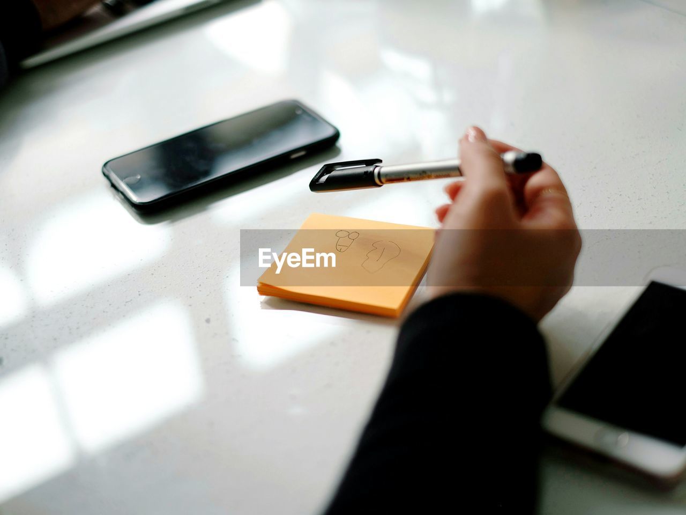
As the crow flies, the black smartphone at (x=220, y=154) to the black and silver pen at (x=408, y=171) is 14.7cm.
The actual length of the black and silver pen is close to 12.2cm.
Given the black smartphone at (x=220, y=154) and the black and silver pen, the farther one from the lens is the black smartphone.
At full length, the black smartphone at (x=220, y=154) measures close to 13.6cm.
